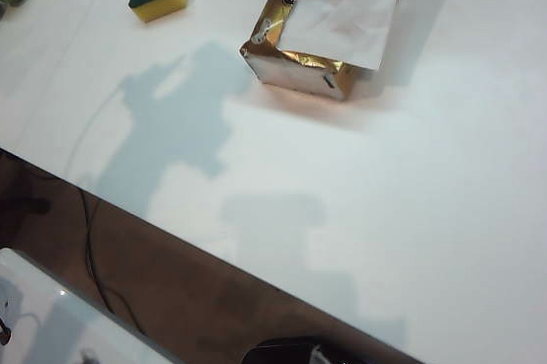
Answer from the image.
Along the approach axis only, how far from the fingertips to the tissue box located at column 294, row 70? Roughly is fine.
Roughly 32 centimetres.
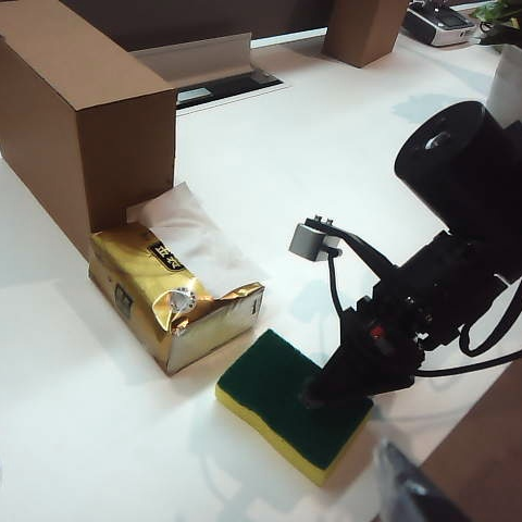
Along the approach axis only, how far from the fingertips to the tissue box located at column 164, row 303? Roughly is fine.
Roughly 26 centimetres.
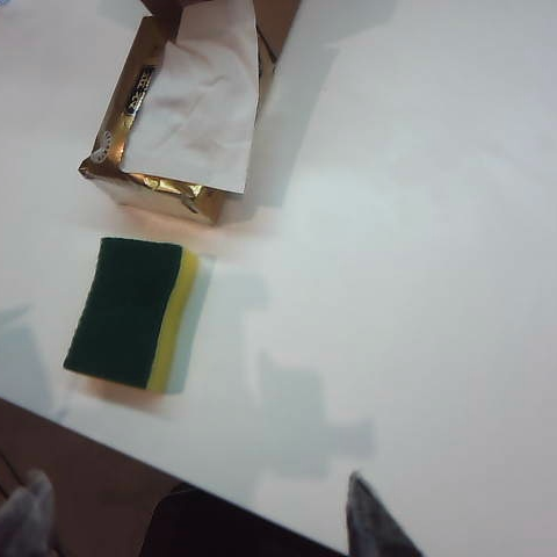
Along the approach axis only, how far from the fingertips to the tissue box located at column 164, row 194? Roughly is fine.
Roughly 27 centimetres.
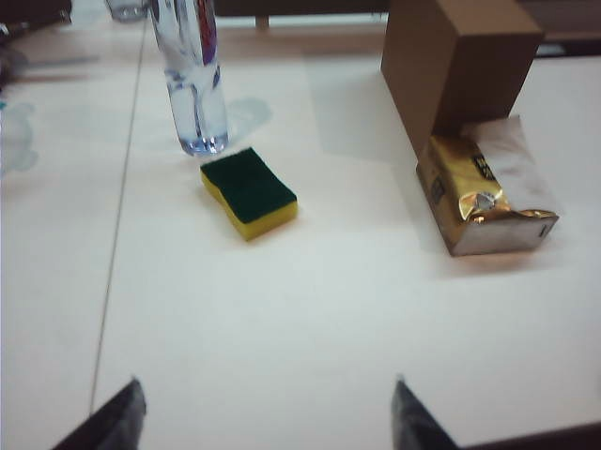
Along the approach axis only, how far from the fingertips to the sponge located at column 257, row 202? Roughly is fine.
Roughly 35 centimetres.
